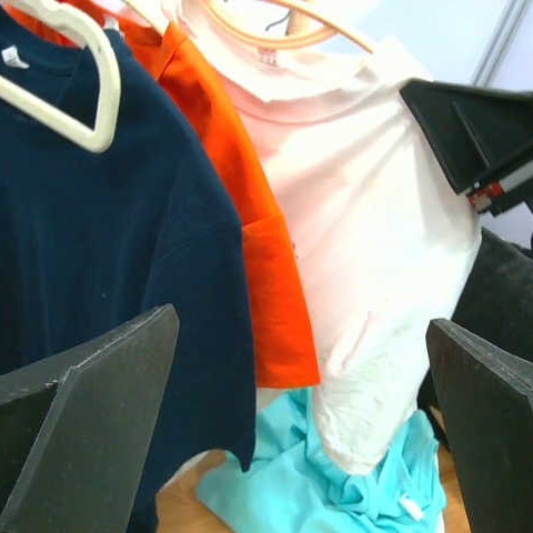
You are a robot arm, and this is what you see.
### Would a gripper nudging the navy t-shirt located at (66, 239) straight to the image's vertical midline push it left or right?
Right

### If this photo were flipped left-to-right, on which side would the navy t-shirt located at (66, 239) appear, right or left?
Right

